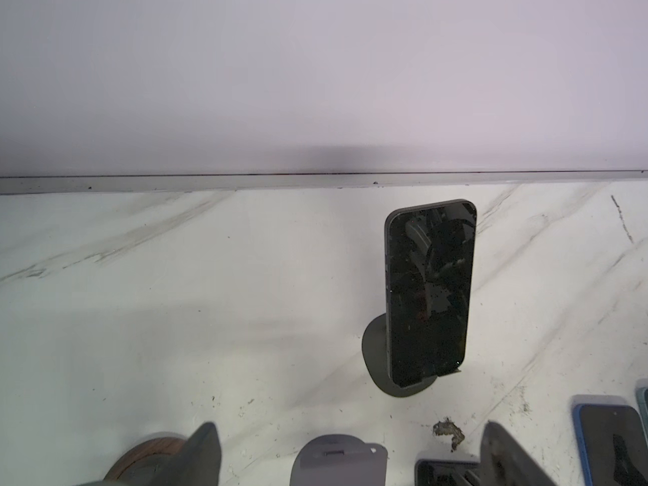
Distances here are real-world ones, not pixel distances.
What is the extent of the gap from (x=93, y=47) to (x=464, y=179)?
16.66 inches

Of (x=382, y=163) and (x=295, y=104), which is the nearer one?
(x=295, y=104)

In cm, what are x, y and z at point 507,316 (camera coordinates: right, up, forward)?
(21.3, -8.0, 37.5)

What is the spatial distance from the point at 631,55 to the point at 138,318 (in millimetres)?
564

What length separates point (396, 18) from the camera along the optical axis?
290mm

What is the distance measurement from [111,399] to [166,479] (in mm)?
315

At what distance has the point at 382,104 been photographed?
370 millimetres

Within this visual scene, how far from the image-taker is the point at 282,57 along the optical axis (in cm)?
31.8

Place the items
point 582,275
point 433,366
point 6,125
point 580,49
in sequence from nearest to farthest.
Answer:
point 433,366, point 580,49, point 6,125, point 582,275

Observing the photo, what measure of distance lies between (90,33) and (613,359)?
23.45 inches

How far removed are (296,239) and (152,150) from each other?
19.3 centimetres

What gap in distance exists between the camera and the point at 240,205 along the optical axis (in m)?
0.42

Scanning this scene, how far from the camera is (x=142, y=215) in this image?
0.41 meters

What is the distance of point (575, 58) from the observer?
0.33 metres

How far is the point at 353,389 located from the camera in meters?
0.34

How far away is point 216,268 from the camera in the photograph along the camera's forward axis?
384mm

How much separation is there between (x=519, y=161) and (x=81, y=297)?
558 mm

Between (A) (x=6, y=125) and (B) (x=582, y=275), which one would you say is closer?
(A) (x=6, y=125)

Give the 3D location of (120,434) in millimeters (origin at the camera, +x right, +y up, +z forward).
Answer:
(-181, -161, 317)

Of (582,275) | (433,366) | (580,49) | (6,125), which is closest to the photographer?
(433,366)

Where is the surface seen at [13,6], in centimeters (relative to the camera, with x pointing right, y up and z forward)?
(-23.0, 16.5, 27.7)

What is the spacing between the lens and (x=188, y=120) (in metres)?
0.38
